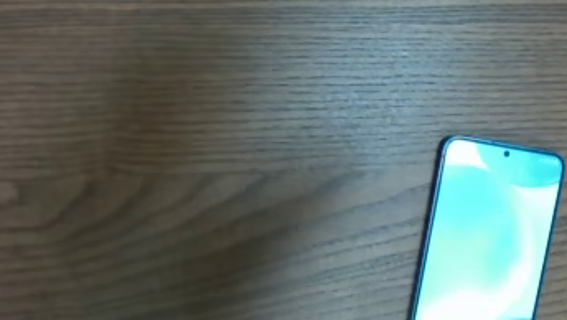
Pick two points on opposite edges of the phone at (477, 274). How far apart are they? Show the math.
Real span ≈ 7.4 cm
Edges: (421, 264), (539, 286)
Span in pixels = √((539 − 421)² + (286 − 264)²) = 120 px
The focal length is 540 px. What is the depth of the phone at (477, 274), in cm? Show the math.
Depth = focal length × real span / span in pixels = 540 × 7.4 / 120 = 33.3 cm
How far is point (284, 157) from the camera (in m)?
0.30
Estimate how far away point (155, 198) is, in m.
0.29
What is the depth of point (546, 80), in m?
0.32
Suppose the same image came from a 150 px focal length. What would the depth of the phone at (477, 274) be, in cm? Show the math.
Depth = focal length × real span / span in pixels = 150 × 7.4 / 120 = 9.2 cm
